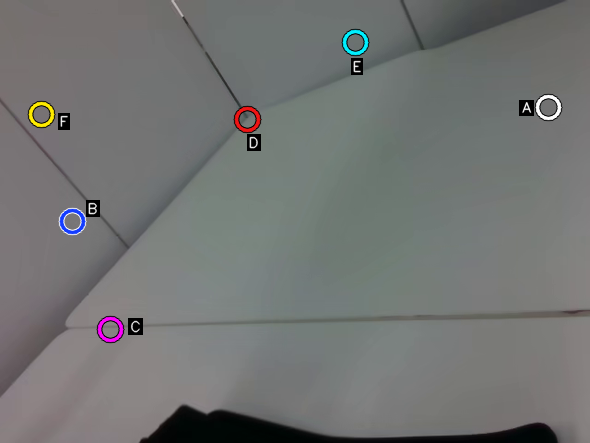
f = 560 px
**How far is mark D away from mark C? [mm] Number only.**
564

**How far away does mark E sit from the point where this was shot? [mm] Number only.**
949

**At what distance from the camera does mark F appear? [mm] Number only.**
850

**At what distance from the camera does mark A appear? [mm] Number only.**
579

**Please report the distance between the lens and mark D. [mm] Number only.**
1136

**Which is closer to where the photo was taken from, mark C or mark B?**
mark C

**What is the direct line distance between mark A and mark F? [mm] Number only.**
700

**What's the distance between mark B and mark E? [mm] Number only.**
545

